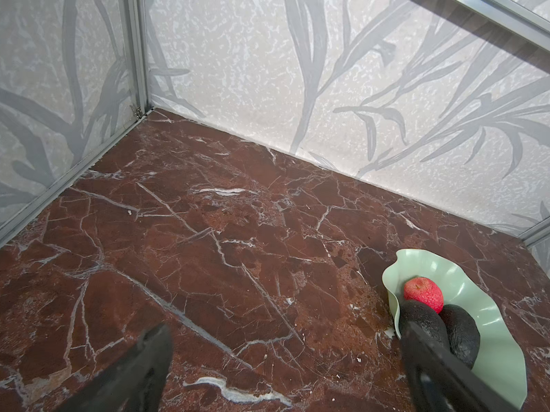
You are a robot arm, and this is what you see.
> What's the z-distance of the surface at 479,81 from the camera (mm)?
Depth: 474 mm.
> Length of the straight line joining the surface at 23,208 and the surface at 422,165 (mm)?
Estimated: 842 mm.
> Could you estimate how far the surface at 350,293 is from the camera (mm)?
The depth is 392 mm.
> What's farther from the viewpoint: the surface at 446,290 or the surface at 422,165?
The surface at 422,165, by depth.
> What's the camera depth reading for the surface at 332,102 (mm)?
Somewhere near 543 mm.
